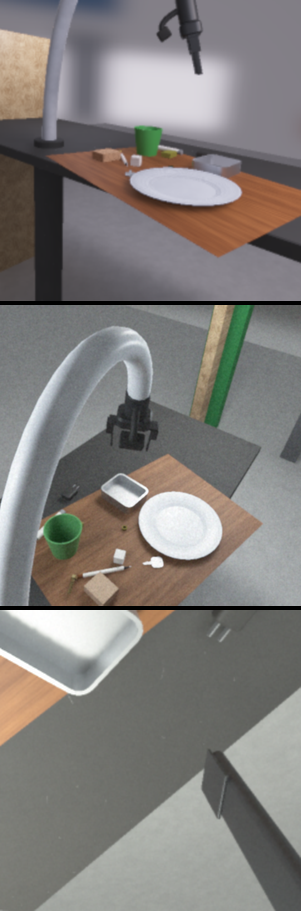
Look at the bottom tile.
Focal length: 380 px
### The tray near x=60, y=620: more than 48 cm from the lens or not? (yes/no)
No.

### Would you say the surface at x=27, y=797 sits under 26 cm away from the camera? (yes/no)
No.

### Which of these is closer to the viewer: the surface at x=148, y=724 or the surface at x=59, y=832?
The surface at x=148, y=724.

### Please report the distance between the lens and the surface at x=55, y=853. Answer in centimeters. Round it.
60 cm.

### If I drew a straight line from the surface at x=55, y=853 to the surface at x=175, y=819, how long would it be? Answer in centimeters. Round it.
146 cm.

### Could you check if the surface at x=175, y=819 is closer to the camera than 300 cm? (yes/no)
Yes.

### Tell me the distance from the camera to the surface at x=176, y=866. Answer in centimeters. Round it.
238 cm.

